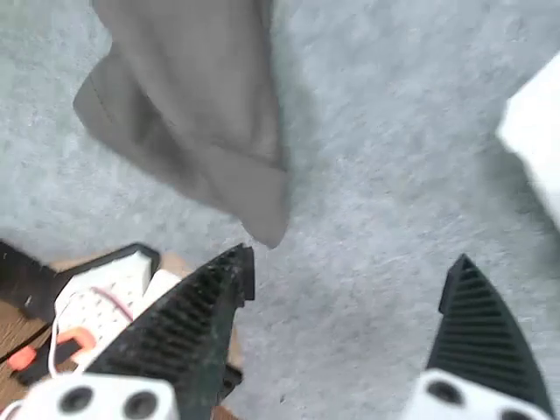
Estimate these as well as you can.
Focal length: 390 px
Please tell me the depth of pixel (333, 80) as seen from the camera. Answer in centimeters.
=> I'd say 18.6 centimeters.
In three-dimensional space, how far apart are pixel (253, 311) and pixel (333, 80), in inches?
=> Approximately 5.6 inches.
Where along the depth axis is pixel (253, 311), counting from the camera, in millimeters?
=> 244 millimeters from the camera.
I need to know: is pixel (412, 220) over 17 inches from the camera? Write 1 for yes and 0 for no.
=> 0
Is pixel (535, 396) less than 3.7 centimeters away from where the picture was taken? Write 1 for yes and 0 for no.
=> 0
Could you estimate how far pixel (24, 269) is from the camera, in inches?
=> 9.1 inches or so.
